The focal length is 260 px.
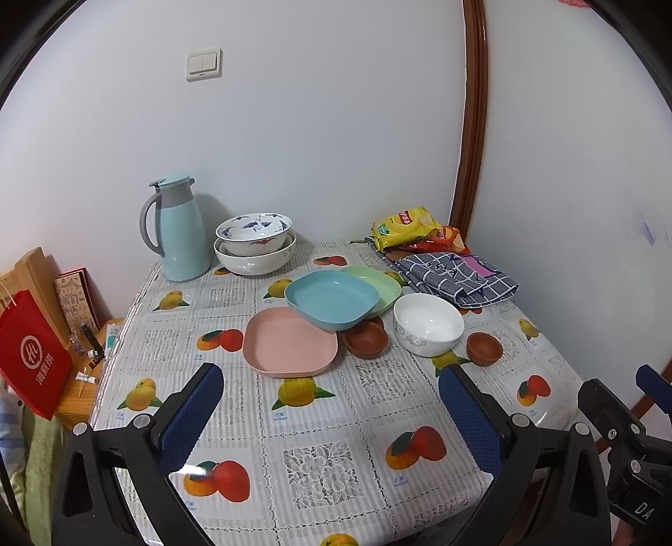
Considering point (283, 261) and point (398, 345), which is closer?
point (398, 345)

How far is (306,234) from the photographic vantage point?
0.732 metres

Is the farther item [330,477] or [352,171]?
[352,171]

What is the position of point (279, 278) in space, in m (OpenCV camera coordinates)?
(-0.114, -0.031, 0.560)

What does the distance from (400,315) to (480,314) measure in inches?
8.44

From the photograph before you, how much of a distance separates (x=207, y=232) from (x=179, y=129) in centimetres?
30.0

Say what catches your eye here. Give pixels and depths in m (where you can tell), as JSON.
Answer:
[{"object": "blue plate", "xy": [332, 299], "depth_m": 0.458}, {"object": "checked cloth", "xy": [455, 275]}, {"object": "green plate", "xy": [376, 282]}, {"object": "white bowl", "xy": [428, 324], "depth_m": 0.441}, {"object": "pink plate", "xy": [290, 341], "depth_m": 0.408}, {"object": "red bag", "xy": [31, 357]}]

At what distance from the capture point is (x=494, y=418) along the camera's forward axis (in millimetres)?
67

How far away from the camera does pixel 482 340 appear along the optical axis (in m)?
0.402

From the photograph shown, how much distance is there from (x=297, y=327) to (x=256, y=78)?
0.599 m

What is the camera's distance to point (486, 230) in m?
0.732

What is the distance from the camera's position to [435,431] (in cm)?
28.7

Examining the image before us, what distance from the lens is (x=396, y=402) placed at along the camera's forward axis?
0.326 meters

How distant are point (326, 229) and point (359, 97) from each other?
1.315 ft

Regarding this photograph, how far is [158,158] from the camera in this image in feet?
1.593

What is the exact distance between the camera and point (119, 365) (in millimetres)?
321

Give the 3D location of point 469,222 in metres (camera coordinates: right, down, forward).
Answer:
(0.491, -0.249, 0.802)

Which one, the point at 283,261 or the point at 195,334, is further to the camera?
the point at 283,261
